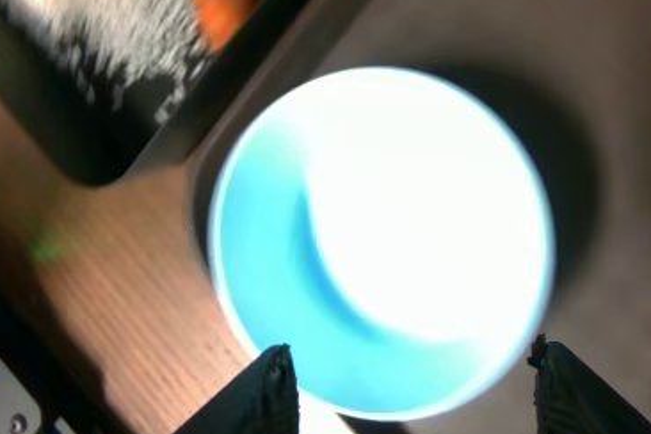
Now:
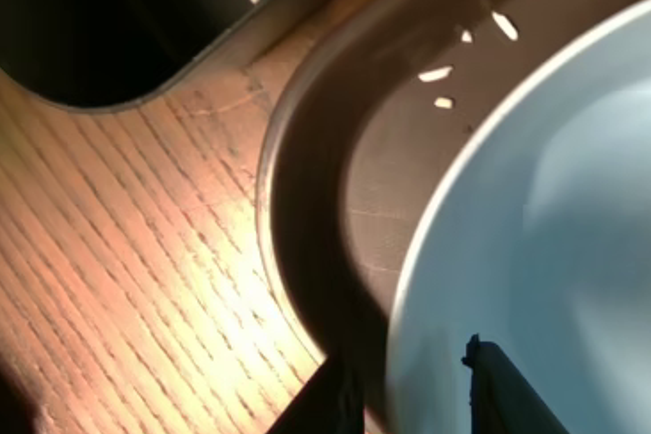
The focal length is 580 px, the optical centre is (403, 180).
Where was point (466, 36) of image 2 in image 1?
hidden
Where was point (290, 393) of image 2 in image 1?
[227, 334]
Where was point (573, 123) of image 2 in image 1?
[313, 161]
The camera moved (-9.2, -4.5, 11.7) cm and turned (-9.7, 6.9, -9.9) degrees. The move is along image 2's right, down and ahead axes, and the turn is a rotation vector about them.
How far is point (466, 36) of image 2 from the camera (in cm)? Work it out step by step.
Match in image 1: hidden, so can't triangulate
Depth by eye ≈ 12.3 cm
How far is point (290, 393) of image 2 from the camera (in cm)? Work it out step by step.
Match in image 1: (227, 334)
Lens distortion: small
Corrected for the turn = (227, 334) rotated by (9.7, -6.9, 9.9) degrees = (137, 199)
Shift in y = 199 − 393 = -194 px
Pixels from centre = 199 − 180 = 19 px
Depth = (focal length × move down − pixels from centre × move ahead) / shift = (580 × (-4.5) − 19 × 11.7) / (-194) = (-2610 − 222.3) / (-194) = -2832.3 / (-194) = 14.6 cm
